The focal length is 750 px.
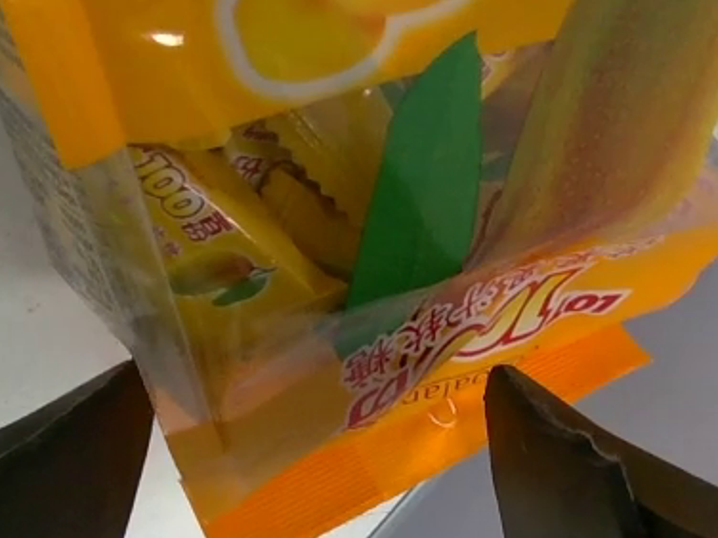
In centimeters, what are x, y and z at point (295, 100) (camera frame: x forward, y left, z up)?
(8.8, 0.8, 2.0)

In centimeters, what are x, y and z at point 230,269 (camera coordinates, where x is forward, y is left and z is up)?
(10.5, 1.8, 0.0)

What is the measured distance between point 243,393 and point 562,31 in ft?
0.23

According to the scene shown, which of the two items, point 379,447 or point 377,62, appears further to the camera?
point 379,447

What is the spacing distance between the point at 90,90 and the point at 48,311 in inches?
4.08

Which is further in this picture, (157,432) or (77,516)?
(157,432)

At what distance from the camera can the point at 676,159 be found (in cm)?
12.1

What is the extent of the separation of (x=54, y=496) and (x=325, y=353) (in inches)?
1.78

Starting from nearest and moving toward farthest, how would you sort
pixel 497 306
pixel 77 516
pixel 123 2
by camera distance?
1. pixel 123 2
2. pixel 77 516
3. pixel 497 306

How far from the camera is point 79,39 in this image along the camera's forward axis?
2.90 inches

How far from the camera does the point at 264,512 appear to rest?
16.6cm

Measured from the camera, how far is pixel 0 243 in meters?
0.15

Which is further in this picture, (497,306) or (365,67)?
(497,306)

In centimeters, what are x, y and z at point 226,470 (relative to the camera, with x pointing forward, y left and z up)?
(12.9, 2.3, -3.5)

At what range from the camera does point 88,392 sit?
0.400ft

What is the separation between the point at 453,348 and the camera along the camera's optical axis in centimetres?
14.3

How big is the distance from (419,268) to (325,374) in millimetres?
26

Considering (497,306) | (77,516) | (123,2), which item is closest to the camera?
(123,2)

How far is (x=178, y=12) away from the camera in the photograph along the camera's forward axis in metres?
0.08

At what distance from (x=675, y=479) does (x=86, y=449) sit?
0.08m

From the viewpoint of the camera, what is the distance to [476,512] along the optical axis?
12.52 inches

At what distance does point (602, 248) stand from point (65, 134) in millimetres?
101

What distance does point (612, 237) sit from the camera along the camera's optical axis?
13.5cm
